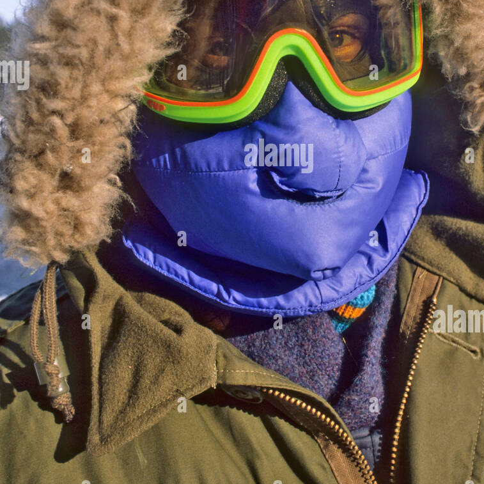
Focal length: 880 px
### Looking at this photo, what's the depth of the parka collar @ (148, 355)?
Approx. 51.7 centimetres

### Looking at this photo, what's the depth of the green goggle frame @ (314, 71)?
Approx. 53.8 centimetres

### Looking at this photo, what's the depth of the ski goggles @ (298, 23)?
Approx. 53.6 centimetres

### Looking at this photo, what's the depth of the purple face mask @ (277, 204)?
Approx. 53.6 centimetres

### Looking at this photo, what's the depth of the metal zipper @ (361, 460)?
Approx. 54.2 centimetres

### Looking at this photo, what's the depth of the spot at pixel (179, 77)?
Approx. 53.9 centimetres

